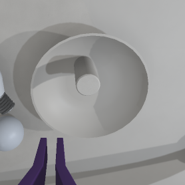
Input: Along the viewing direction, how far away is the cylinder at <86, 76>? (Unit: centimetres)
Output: roughly 23.1 centimetres
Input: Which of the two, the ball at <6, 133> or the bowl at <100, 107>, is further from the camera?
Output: the bowl
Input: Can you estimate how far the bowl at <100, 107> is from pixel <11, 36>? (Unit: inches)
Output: roughly 7.0 inches
